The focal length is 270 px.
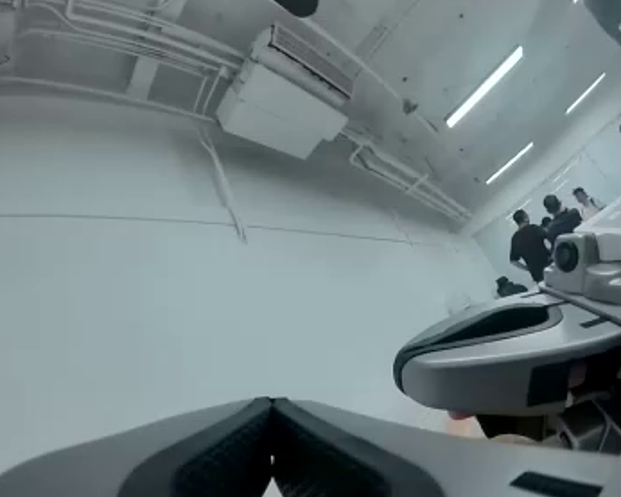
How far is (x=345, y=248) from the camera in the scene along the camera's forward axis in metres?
2.261

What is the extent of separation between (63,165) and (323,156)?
8.930 ft

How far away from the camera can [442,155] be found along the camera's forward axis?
482.4 centimetres

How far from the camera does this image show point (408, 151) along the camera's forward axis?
442.4 cm

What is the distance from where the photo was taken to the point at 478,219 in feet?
19.765

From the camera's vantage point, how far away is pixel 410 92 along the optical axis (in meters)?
3.193

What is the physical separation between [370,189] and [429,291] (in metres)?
1.620

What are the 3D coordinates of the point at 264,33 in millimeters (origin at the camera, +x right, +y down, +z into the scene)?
(-262, -1455, 1550)

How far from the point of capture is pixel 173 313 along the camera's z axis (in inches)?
39.61

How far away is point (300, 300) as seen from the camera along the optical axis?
1546mm

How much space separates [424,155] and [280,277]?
4.249m

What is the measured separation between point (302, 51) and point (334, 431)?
7.025 feet

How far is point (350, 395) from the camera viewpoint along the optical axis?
4.420 feet

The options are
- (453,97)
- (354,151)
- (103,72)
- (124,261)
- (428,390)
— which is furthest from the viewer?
(453,97)

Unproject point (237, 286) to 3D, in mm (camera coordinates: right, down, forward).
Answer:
(-363, 189, 1313)

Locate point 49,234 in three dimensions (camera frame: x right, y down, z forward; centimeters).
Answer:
(-105.9, -7.7, 81.2)

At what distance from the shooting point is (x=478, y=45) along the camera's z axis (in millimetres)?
2931

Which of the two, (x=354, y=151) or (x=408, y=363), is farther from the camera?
(x=354, y=151)

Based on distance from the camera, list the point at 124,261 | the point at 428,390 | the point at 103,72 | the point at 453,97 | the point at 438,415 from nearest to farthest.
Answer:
1. the point at 428,390
2. the point at 124,261
3. the point at 438,415
4. the point at 103,72
5. the point at 453,97

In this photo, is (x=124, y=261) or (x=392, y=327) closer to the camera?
(x=124, y=261)

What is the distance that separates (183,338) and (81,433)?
20.11 inches

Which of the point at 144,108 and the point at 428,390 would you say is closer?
the point at 428,390

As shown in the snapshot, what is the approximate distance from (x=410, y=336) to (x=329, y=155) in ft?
7.490
